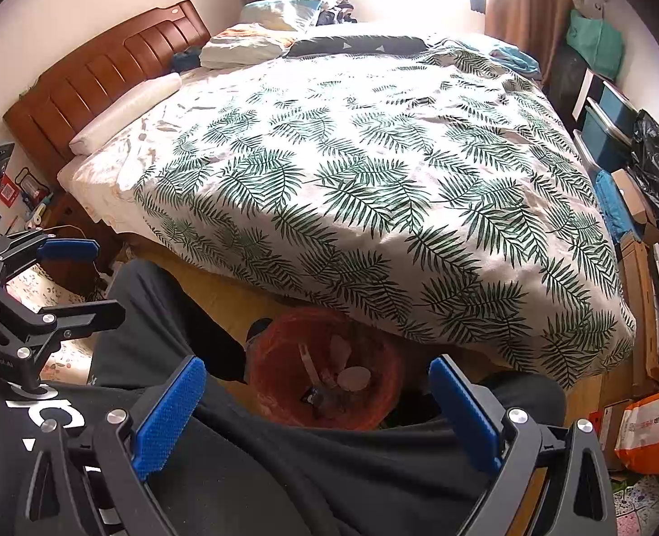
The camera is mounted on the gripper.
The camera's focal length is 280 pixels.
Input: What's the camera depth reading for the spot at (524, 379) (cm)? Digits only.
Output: 27.3
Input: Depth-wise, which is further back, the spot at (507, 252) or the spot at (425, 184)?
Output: spot at (425, 184)
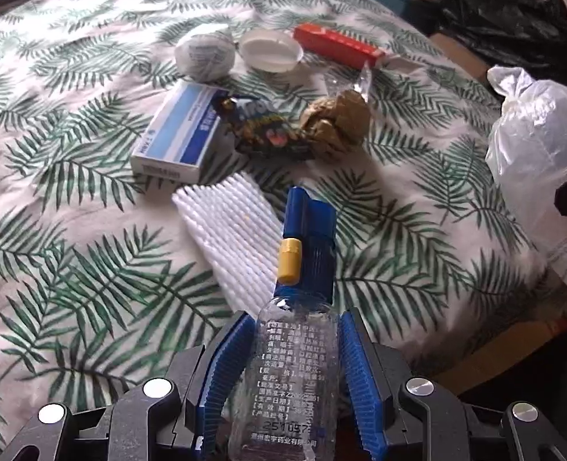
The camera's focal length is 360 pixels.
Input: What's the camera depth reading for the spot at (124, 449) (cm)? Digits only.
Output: 5.6
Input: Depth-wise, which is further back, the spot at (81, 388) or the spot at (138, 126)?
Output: spot at (138, 126)
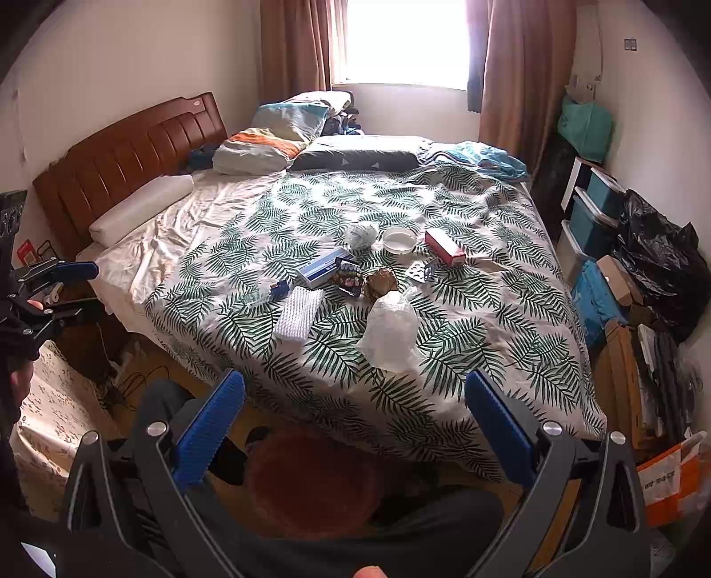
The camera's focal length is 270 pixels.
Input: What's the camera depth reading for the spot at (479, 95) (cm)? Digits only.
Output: 150.7
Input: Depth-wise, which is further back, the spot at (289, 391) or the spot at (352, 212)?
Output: spot at (352, 212)
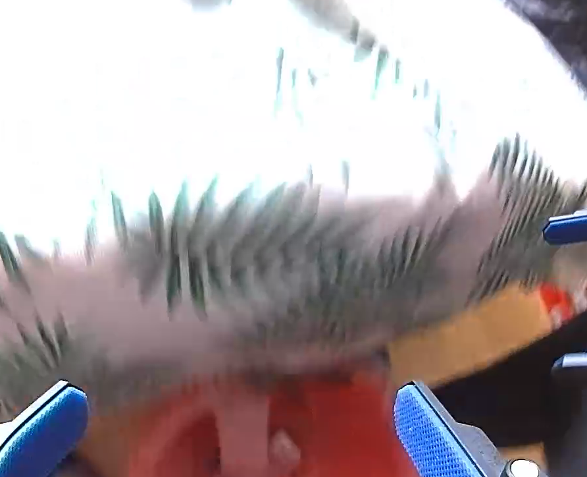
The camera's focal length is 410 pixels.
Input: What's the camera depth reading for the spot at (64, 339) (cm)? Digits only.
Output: 15.5
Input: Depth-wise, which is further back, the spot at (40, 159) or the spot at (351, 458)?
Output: spot at (351, 458)
